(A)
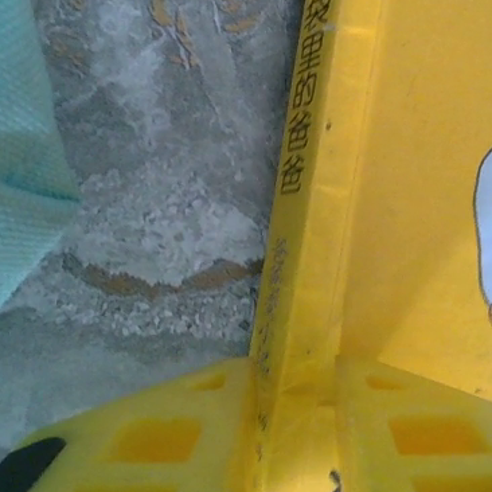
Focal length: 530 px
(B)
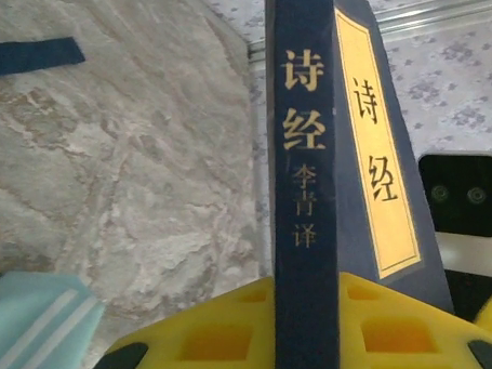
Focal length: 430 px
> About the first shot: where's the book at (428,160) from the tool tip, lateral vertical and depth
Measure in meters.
0.030 m right, 0.027 m up, 0.037 m forward
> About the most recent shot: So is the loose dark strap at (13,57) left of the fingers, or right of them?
left
